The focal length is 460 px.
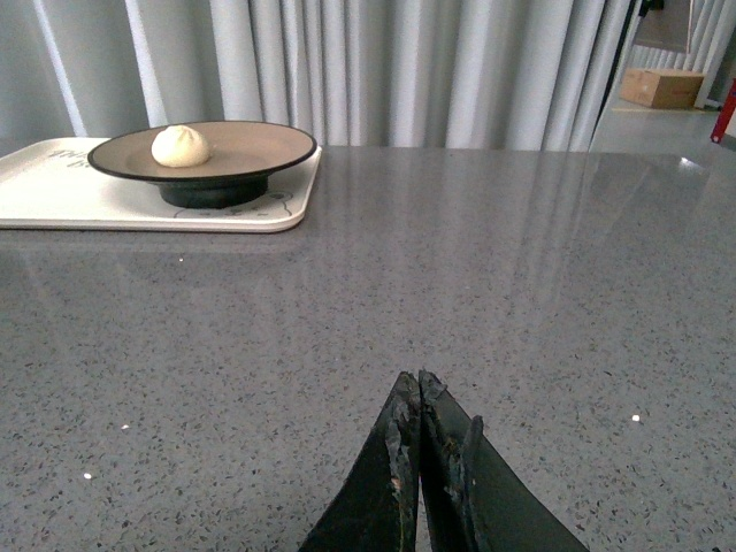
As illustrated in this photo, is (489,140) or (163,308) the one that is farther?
(489,140)

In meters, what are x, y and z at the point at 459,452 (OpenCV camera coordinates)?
(0.014, 0.027, 0.073)

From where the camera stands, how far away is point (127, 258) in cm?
37.9

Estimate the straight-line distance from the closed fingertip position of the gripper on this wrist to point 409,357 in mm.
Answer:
181

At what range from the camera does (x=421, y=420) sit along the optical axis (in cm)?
8.2

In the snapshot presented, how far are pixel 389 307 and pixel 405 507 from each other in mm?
263

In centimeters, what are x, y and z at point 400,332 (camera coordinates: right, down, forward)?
(2.1, 3.3, 30.0)

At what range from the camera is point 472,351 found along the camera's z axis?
285mm

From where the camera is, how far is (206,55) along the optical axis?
64.5 cm

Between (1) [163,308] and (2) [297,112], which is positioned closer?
(1) [163,308]

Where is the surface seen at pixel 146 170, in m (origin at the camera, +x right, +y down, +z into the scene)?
(-0.231, -0.116, 0.475)

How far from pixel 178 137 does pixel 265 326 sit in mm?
289

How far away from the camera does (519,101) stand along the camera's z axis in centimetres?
68.3

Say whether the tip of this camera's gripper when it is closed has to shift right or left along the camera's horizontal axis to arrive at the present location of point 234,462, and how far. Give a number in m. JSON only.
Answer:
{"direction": "left", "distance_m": 0.070}

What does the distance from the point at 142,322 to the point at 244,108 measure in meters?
0.45

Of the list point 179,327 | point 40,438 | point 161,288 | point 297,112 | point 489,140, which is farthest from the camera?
point 489,140

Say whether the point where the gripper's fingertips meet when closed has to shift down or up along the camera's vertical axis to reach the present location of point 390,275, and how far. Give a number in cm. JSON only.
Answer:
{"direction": "up", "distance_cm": 2.7}

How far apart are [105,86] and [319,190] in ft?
1.28

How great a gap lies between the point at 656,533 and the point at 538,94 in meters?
0.61

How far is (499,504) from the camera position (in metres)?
0.06

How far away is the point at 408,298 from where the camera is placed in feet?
1.10

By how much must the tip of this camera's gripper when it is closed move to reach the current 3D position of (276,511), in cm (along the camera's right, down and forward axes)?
(-4.6, 7.4, 9.1)

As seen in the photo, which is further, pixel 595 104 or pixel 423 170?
pixel 595 104

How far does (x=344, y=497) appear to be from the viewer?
0.210 feet

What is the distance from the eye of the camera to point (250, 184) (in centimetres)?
47.4

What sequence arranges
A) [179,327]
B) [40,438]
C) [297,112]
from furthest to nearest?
1. [297,112]
2. [179,327]
3. [40,438]

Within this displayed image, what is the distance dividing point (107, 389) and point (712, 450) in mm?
315
